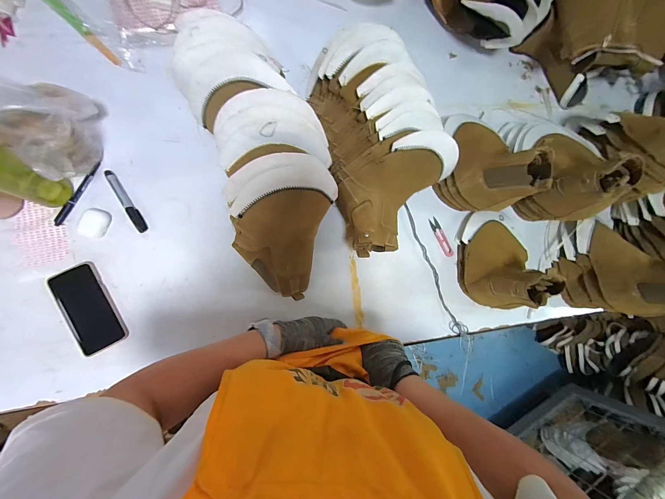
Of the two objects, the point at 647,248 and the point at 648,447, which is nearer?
the point at 647,248

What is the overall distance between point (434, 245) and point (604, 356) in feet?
5.128

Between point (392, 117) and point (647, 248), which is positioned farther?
point (647, 248)

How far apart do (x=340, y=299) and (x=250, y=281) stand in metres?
0.205

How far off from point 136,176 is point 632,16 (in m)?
1.120

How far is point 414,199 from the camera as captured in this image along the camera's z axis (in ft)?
2.244

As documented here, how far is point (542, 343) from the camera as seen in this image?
1701 millimetres

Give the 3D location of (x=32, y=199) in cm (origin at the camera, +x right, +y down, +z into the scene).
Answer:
(-57.7, -9.6, 55.2)

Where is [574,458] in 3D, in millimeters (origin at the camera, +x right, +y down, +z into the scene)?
(1004, 868, 1191)

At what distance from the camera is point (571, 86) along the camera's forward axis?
80.4 centimetres

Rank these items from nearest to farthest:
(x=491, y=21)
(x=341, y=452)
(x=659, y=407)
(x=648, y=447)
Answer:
1. (x=341, y=452)
2. (x=491, y=21)
3. (x=648, y=447)
4. (x=659, y=407)

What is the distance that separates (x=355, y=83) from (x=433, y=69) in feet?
1.220

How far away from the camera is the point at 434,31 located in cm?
79.3

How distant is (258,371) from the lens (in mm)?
317

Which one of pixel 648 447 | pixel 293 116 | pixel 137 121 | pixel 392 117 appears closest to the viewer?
pixel 293 116

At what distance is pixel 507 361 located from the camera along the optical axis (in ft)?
5.393

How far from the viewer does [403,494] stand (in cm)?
20.0

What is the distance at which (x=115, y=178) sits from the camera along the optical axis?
0.579 meters

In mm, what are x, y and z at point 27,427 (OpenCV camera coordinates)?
(-257, 150, 242)

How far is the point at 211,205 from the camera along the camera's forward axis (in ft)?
1.963

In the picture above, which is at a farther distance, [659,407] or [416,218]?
[659,407]

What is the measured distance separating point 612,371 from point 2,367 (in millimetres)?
2318
